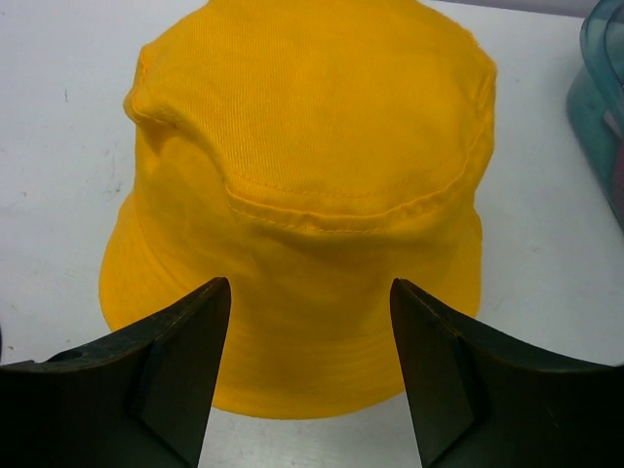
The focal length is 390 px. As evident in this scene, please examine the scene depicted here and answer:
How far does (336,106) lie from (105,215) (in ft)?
1.049

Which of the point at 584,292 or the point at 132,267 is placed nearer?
the point at 132,267

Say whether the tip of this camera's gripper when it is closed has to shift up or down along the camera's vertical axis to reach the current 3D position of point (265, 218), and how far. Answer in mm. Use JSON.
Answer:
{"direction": "up", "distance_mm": 23}

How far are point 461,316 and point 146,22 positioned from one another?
481 mm

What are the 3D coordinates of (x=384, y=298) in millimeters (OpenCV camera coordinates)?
(32, 28, 163)

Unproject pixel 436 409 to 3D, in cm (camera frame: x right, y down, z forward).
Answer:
(3.0, 4.3, 9.2)

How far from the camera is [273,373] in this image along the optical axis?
18.9 centimetres

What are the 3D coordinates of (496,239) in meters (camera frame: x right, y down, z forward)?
(0.168, 0.006, 0.343)

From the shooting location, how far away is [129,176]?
37.9 cm

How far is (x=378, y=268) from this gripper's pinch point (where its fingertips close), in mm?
30

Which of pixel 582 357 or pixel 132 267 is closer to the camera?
pixel 132 267

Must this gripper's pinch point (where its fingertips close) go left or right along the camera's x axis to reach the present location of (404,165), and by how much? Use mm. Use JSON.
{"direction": "right", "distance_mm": 33}

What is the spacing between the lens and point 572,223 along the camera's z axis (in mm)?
343

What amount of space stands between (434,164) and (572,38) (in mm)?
404

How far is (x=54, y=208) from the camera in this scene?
373mm

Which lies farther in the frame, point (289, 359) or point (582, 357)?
point (582, 357)

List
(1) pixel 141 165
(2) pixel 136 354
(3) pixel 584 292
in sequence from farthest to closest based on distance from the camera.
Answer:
1. (3) pixel 584 292
2. (1) pixel 141 165
3. (2) pixel 136 354

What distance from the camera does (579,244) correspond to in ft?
1.109

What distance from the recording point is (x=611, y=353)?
0.311 m

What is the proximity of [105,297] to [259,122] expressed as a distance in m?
0.140

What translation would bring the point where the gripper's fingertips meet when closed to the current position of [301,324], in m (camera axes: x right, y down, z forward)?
(-0.001, 0.021, 0.018)

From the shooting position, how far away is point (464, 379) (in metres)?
0.074

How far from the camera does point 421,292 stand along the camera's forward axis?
4.73 inches

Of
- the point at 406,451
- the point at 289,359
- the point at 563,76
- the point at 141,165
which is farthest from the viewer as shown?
the point at 563,76

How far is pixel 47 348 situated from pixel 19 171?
18.5 cm

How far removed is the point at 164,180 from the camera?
146 mm

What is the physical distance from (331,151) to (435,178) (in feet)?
0.117
